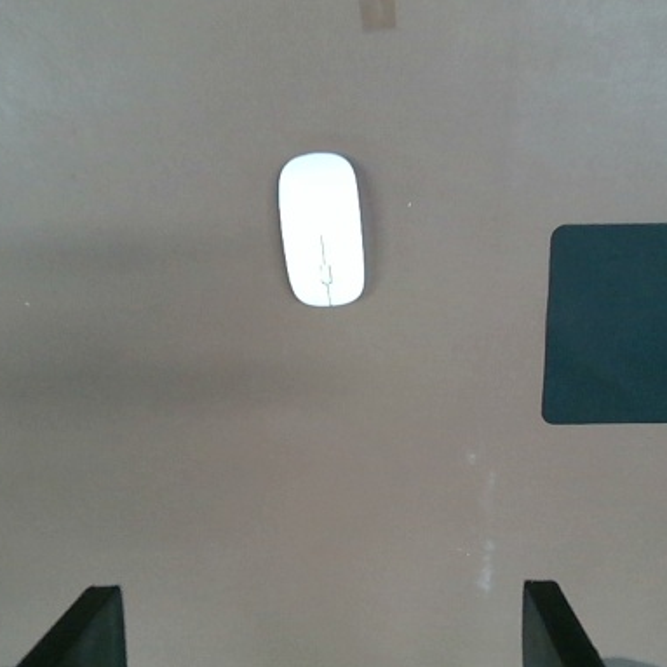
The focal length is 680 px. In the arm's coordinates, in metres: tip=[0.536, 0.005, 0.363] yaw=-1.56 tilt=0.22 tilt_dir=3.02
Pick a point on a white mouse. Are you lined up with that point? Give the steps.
White mouse: pixel (319, 197)
Going straight down, the gripper lands at: (368, 274)
Offset right in the picture ≈ -0.033 m
Offset up in the picture ≈ 0.060 m
Picture right, in the arm's axes = (cos(yaw), sin(yaw)) = (cos(-1.56), sin(-1.56)) = (0.011, -1.000)
Picture up, in the arm's axes = (-sin(yaw), cos(yaw)) = (1.000, 0.011)
Move = offset right × picture right + offset up × picture up = -0.033 × (0.011, -1.000) + 0.060 × (1.000, 0.011) = (0.060, 0.034) m
Target = tip + move = (0.536, 0.005) + (0.060, 0.034) = (0.596, 0.039) m
Length of the move = √(0.060² + 0.034²) = 0.069 m
Lined up (within 0.02 m)? 0.069 ≥ 0.02, so no
